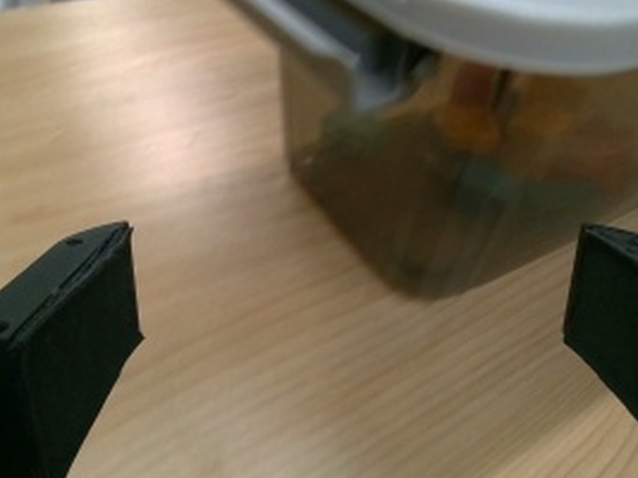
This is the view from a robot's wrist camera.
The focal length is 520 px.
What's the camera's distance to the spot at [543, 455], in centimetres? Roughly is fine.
Relative to the camera, the spot at [543, 455] sits at a depth of 18cm.
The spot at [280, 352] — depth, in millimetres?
Along the camera's viewing axis, the spot at [280, 352] is 202mm out.
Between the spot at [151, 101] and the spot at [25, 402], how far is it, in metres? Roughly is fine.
A string stretched from the spot at [25, 402] to the spot at [151, 101] would measure 0.28m.
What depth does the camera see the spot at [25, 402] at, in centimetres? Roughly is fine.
The spot at [25, 402] sits 6cm from the camera.
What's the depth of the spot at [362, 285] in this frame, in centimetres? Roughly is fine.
From where the picture was taken, the spot at [362, 285] is about 23cm away.
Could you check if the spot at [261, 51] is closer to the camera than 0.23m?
No.
